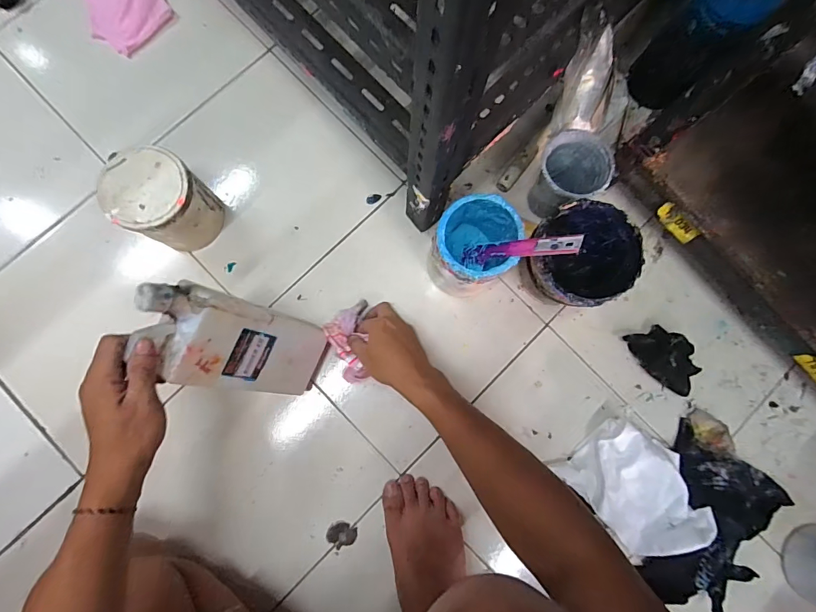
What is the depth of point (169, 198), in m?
0.481
